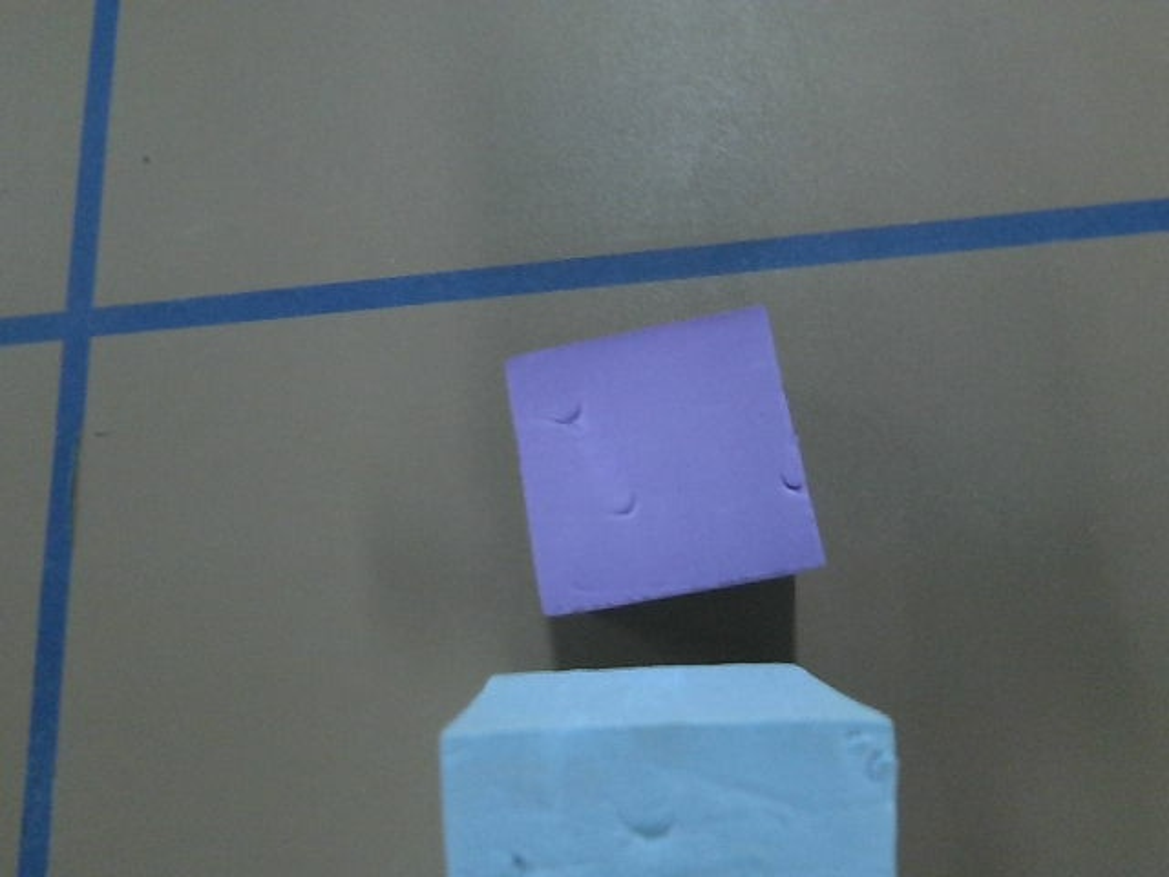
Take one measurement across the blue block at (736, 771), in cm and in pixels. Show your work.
Physical size ≈ 6.5 cm
Edges: (442, 771), (895, 771)
Size in the image = 895 - 442 = 453 px
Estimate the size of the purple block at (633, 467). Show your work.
Physical size ≈ 6.4 cm
Edges: (525, 489), (795, 435)
Size in the image = √((795 - 525)² + (489 - 435)²) = 275 px
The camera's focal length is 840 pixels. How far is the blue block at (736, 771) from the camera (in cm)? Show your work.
Depth = focal length · physical size / size in the image = 840 · 6.5 / 453 = 12.1 cm
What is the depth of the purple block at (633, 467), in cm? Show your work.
Depth = focal length · physical size / size in the image = 840 · 6.4 / 275 = 19.5 cm
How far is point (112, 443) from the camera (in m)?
0.278
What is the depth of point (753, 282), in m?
0.262
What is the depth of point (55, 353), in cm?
28.6
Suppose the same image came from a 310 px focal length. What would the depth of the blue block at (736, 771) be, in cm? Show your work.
Depth = focal length · physical size / size in the image = 310 · 6.5 / 453 = 4.4 cm
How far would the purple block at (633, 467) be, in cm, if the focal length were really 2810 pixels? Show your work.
Depth = focal length · physical size / size in the image = 2810 · 6.4 / 275 = 65.4 cm
